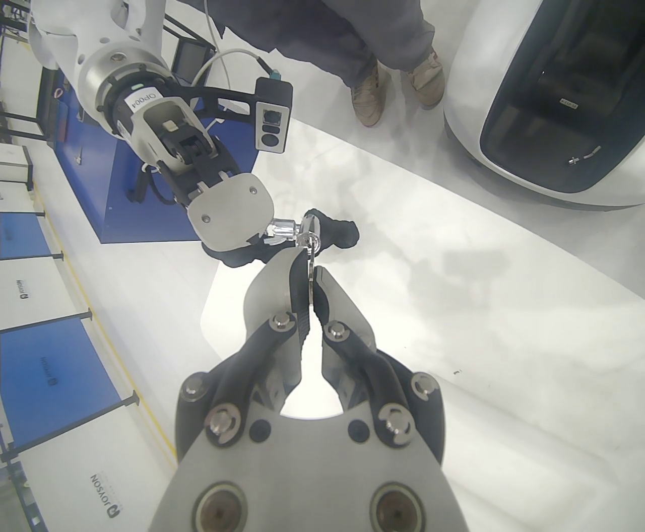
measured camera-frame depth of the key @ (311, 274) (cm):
12.8
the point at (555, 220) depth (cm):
70.6
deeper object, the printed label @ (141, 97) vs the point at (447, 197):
point at (447, 197)
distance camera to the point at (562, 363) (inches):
10.9
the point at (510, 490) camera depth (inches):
11.5
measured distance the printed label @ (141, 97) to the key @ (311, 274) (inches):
7.4
